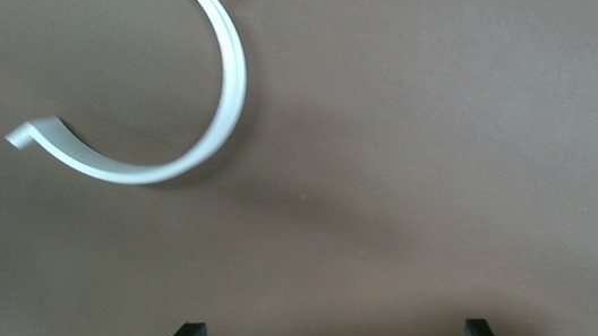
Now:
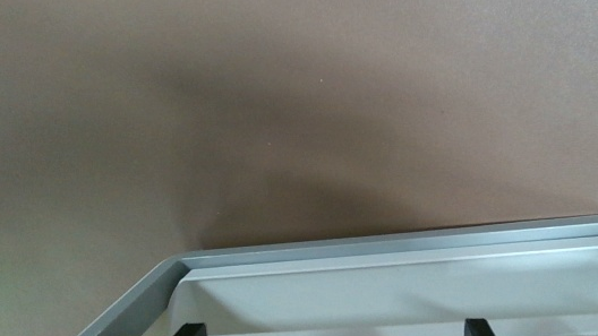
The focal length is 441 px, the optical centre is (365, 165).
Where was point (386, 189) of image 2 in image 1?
out of view
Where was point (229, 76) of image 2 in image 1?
out of view
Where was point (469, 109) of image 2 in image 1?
out of view
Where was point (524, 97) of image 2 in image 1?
out of view
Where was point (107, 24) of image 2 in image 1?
[267, 335]
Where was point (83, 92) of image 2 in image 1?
out of view
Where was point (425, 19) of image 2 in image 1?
out of view
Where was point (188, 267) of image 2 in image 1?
out of view
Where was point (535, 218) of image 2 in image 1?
out of view
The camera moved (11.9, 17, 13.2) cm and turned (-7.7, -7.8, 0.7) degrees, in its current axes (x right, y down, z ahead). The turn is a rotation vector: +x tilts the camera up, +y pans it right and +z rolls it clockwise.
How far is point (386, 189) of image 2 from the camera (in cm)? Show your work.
Same point in image 1: out of view, so can't triangulate
Depth ≈ 25.6 cm
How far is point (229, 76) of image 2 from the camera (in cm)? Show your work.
Same point in image 1: out of view, so can't triangulate
Depth ≈ 24.7 cm
